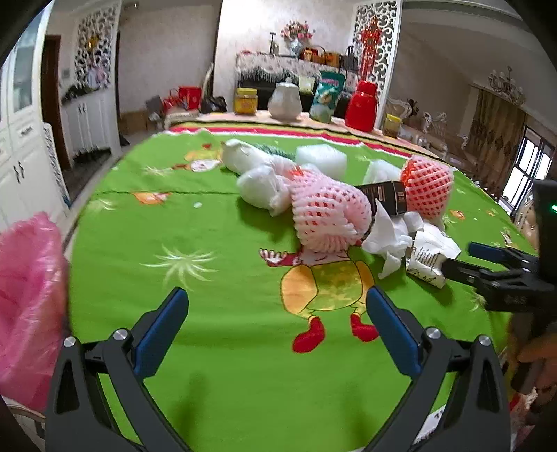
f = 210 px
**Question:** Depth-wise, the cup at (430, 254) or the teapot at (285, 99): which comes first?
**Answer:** the cup

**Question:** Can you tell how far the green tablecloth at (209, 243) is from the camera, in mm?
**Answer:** roughly 216 mm

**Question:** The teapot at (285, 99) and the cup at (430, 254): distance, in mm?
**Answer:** roughly 692 mm

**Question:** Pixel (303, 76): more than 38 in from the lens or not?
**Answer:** yes

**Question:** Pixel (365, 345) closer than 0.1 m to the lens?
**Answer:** no

